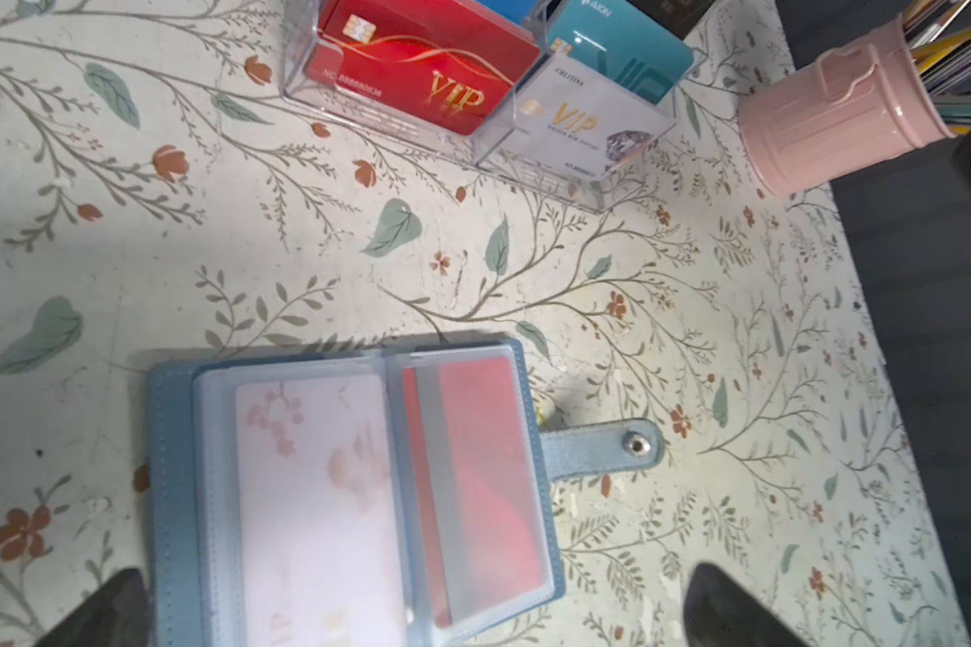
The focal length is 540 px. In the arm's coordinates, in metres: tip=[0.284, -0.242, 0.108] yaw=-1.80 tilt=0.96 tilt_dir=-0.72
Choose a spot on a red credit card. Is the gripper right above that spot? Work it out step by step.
Red credit card: at (416, 49)
Spot straight below the gripper: (248, 558)
Gap right in the picture ≈ 0.043 m
Gap up in the picture ≈ 0.174 m
Picture right, in the arm's axes = (cos(yaw), sin(yaw)) = (cos(-1.80), sin(-1.80)) = (-0.227, -0.974)
Picture up, in the arm's axes = (-sin(yaw), cos(yaw)) = (0.974, -0.227)
Move = gap right × picture right + gap up × picture up = 0.043 × (-0.227, -0.974) + 0.174 × (0.974, -0.227) = (0.160, -0.081) m
Goal = tip + move = (0.284, -0.242) + (0.160, -0.081) = (0.444, -0.323) m
Length of the move = √(0.160² + (-0.081)²) = 0.179 m
Lined up (within 0.02 m)? 0.179 ≥ 0.02, so no
